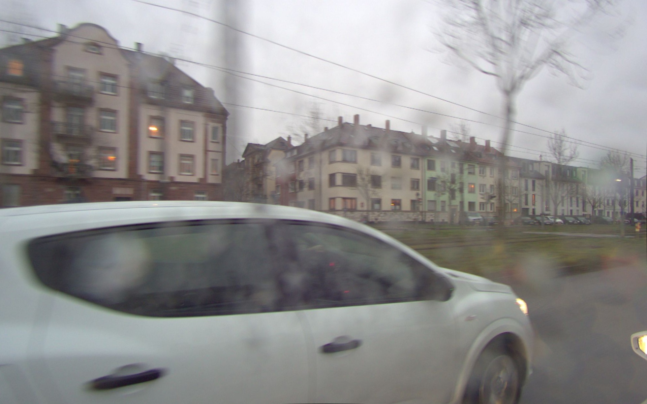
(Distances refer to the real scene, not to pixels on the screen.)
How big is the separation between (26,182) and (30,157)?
2107 millimetres

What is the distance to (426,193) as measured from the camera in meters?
52.4

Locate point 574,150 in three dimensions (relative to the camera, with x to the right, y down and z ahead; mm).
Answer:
(23500, -4918, 31330)

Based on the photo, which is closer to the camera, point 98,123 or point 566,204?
point 98,123

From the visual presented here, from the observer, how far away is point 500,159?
347 inches

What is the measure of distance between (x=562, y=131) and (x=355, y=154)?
76.4 feet

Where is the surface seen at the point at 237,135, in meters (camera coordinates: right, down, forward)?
(-1.27, -0.95, 4.77)

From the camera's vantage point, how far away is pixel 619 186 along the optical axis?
17565 millimetres

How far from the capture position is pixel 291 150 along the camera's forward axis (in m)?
58.9

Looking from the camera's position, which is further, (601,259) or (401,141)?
(401,141)

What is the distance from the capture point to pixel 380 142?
48189mm

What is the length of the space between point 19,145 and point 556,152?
4804cm

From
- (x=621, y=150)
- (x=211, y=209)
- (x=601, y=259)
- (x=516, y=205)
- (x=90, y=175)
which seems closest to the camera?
(x=211, y=209)

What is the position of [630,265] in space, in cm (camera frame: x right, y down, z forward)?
(800, 153, 870)

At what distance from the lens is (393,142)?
166 ft

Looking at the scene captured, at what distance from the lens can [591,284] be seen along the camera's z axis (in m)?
6.62

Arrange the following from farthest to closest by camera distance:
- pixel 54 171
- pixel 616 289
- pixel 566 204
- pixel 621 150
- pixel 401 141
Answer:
pixel 566 204
pixel 401 141
pixel 621 150
pixel 54 171
pixel 616 289

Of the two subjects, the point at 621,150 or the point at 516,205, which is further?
the point at 516,205

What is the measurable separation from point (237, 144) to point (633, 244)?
559 inches

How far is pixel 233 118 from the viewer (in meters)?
4.75

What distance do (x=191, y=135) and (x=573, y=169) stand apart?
3338 inches

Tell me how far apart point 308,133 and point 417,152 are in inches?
1409

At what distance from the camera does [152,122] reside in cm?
3314
